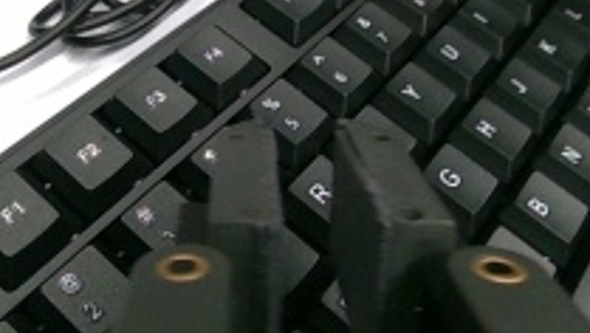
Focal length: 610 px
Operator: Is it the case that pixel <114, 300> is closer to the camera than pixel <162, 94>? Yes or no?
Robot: yes
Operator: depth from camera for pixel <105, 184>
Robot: 4.7 inches
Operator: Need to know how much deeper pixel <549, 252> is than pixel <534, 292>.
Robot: 2.6 inches
